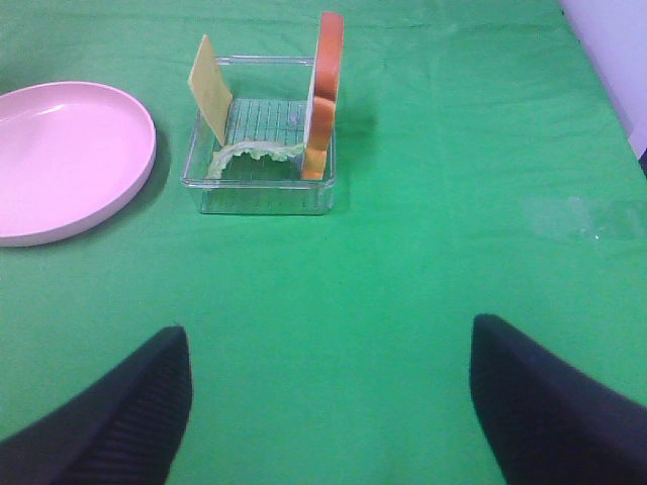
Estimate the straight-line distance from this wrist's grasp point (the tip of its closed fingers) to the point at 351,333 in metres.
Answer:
0.270

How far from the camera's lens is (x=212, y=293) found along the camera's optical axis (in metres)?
0.406

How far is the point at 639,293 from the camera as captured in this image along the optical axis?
0.413 metres

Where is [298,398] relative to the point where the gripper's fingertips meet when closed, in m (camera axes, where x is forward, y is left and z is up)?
(0.232, 0.018, -0.090)

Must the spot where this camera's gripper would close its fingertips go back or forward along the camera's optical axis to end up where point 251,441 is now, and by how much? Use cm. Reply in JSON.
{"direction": "forward", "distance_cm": 21.4}

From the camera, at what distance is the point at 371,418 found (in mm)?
344

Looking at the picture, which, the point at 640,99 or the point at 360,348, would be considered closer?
the point at 360,348

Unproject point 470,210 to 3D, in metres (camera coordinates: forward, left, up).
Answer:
(0.468, -0.136, 0.012)

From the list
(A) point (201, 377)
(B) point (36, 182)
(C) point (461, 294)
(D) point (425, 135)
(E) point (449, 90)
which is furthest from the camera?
(E) point (449, 90)

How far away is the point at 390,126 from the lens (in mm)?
544

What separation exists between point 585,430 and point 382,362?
1.001 ft

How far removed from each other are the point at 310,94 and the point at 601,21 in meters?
0.419

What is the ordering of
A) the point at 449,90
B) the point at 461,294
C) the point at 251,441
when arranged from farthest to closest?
the point at 449,90 → the point at 461,294 → the point at 251,441

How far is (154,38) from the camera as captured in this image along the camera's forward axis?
0.646 meters

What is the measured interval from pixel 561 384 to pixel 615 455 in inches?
0.78

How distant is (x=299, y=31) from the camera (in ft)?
2.184

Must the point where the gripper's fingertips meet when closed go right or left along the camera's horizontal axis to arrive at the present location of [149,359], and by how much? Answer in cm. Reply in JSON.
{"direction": "left", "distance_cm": 3.4}

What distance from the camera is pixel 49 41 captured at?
0.636 meters

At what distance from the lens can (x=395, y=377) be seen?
36.3cm

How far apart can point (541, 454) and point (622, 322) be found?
1.194ft

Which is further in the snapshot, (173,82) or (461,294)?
(173,82)

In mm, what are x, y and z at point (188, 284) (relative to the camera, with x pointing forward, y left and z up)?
(411, 110, -49)

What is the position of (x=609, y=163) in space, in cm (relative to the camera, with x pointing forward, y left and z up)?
(51.2, -28.7, 6.1)

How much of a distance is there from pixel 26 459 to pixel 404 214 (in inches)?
16.29

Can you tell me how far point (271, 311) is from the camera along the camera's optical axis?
39.6cm

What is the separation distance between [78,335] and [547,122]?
498mm
